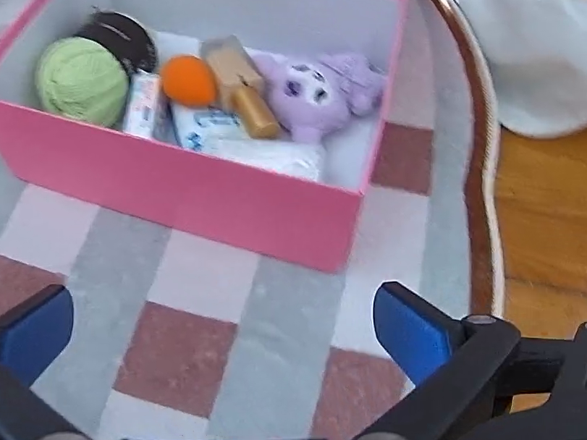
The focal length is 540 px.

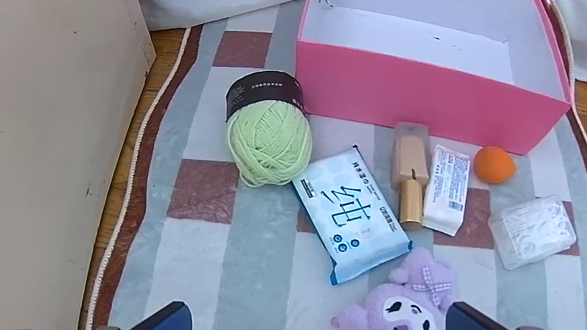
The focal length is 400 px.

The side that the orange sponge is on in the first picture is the left.
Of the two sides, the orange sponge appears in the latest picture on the right.
